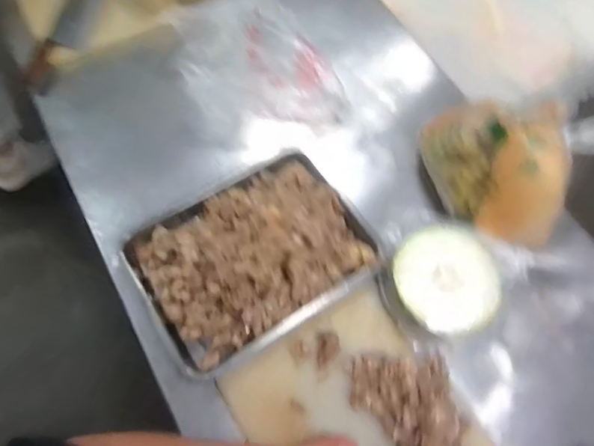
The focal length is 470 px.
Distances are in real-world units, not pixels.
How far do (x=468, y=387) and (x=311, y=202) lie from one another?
39.8 cm

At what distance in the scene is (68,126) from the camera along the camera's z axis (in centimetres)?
91.0

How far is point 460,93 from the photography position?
106.0 cm

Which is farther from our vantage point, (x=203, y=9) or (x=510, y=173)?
(x=203, y=9)

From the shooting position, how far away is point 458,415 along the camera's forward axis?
72.1 centimetres

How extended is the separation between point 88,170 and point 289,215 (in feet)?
1.327

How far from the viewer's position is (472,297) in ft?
2.481

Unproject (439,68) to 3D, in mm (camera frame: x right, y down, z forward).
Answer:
(329, -357, 1090)

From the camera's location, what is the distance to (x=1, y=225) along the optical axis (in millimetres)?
1532

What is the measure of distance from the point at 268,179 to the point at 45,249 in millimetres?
1013

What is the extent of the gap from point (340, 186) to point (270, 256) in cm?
25.9

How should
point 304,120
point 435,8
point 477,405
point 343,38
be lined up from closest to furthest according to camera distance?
point 477,405, point 304,120, point 343,38, point 435,8

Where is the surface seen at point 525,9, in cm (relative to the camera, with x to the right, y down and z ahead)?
(56.3, -52.6, 116.2)

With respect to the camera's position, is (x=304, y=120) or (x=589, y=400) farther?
(x=304, y=120)

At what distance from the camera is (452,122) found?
2.717 feet

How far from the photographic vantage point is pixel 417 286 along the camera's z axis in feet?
2.536

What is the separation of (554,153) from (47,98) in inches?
37.12

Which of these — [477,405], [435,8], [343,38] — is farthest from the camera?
[435,8]

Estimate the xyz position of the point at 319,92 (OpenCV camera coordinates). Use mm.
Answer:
(46, -262, 947)

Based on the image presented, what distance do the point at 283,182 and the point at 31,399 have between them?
115.2cm

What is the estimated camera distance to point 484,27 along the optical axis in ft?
3.767

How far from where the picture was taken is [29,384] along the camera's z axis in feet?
4.785

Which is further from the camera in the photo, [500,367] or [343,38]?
[343,38]
